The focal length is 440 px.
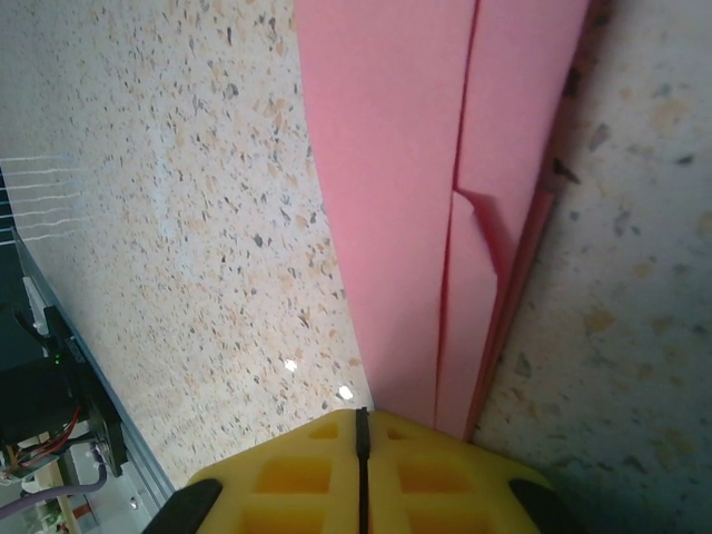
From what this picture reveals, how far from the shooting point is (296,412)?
0.120 m

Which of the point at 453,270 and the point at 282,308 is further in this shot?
the point at 282,308

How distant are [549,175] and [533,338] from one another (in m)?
0.023

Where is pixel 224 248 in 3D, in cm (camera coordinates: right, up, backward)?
(-3.9, 0.7, -12.8)

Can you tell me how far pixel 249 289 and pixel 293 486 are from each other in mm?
63

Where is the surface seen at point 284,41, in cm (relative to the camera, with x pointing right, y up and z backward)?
(-1.5, 4.6, -8.7)

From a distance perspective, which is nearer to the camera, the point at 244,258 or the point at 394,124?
the point at 394,124

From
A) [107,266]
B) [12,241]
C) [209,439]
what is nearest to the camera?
[209,439]

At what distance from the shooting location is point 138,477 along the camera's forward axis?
0.329 m

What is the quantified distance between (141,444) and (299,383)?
237 mm

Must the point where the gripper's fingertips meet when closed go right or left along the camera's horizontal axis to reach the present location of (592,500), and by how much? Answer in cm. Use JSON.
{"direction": "right", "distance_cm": 3.2}

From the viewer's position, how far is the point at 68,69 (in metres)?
0.203

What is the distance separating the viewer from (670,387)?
0.168ft

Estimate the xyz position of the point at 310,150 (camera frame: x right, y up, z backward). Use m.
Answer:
(-0.010, 0.025, -0.089)

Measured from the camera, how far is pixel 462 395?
2.83 inches

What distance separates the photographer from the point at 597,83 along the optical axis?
49mm

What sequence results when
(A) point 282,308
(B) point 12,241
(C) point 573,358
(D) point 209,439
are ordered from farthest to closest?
(B) point 12,241 → (D) point 209,439 → (A) point 282,308 → (C) point 573,358

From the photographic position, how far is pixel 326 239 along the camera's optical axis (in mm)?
92

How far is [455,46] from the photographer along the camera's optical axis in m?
0.057

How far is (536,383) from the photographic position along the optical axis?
0.064 metres

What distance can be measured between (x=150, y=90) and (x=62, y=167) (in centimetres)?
16.7

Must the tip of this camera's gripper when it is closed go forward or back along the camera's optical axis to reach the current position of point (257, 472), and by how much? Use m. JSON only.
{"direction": "back", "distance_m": 0.028}

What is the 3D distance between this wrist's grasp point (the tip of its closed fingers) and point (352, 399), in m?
0.009

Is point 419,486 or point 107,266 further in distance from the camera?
point 107,266

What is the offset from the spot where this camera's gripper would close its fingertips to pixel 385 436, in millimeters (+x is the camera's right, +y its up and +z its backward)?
(3, 6, 17)

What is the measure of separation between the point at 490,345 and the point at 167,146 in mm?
122

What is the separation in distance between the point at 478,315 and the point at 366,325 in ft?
0.085
